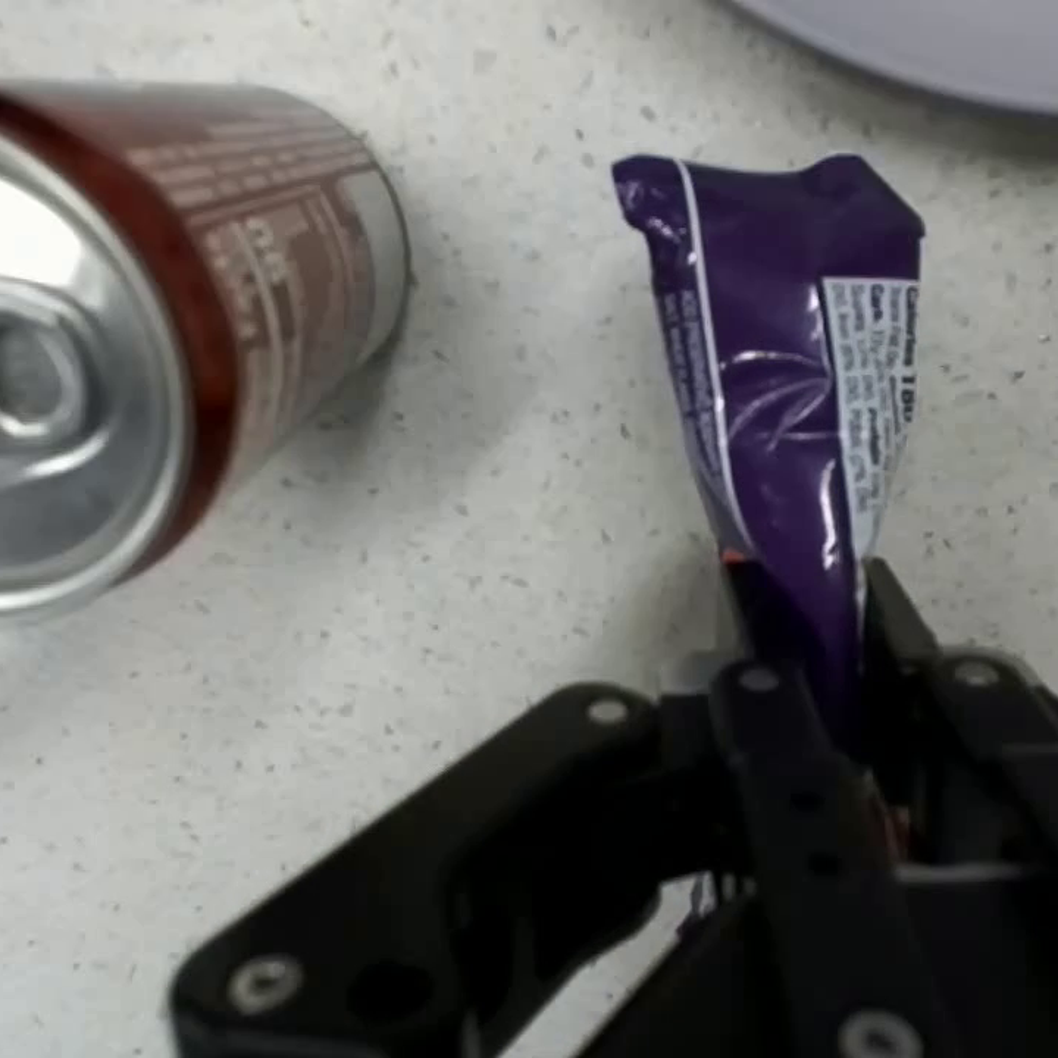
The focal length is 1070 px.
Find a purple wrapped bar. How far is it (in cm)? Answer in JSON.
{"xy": [788, 368], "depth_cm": 14.2}
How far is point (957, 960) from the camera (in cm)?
8.5
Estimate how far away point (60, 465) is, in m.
0.109
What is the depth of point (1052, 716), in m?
0.118
